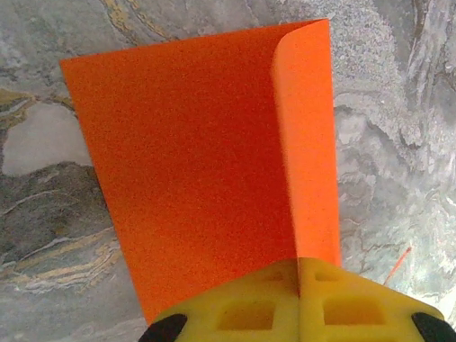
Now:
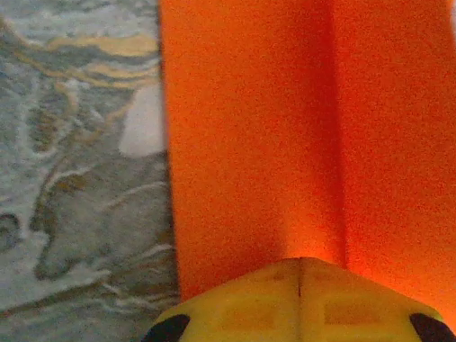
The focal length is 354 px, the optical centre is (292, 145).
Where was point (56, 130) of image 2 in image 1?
out of view
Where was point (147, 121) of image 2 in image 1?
[22, 149]
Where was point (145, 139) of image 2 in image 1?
[23, 162]
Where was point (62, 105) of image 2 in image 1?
out of view
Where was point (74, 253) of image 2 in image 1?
out of view
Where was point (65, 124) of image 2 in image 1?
out of view
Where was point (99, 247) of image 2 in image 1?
[3, 245]
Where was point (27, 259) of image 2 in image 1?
out of view
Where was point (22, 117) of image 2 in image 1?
out of view
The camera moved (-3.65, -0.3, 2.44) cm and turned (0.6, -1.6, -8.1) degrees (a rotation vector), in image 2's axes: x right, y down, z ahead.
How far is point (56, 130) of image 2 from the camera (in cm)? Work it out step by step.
Match in image 1: out of view, so can't triangulate
Depth ~ 5.1 cm
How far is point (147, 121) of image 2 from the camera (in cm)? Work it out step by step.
Match in image 1: (22, 149)
Lens distortion: small
With the camera's turn undone = (22, 149) rotated by (-0.6, 1.6, 8.1) degrees = (39, 116)
Parallax in x = 39 - 147 = -108 px
Pixels from centre = 39 - 292 = -253 px
Depth = (focal length * move right - pixels from centre * move ahead) / parallax = (354 * (-3.65) - (-253) * 2.44) / (-108) = (-1292.1 - (-617.32)) / (-108) = -674.78 / (-108) = 6.2 cm
